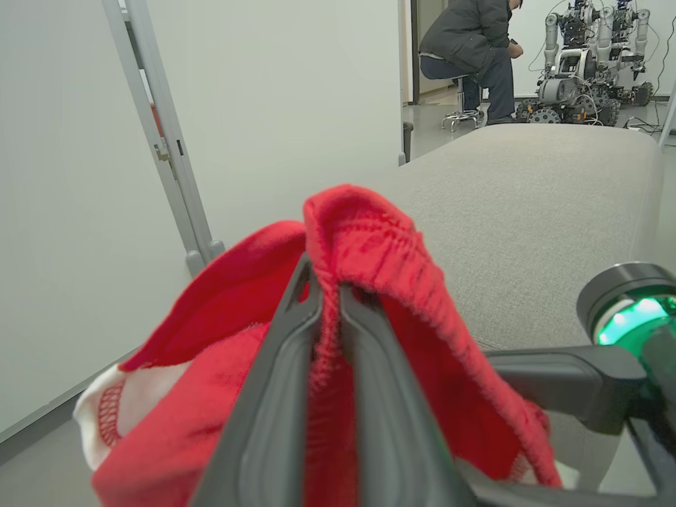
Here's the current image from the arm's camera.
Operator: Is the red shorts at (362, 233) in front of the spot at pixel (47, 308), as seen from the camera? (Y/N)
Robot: Y
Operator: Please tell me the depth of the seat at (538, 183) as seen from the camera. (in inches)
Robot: 25.1
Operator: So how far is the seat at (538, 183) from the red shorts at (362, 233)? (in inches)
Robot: 26.4
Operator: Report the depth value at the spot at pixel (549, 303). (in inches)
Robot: 15.0
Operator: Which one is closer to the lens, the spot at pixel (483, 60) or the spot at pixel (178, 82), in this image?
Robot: spot at pixel (178, 82)
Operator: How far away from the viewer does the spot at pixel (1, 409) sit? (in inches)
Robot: 23.5
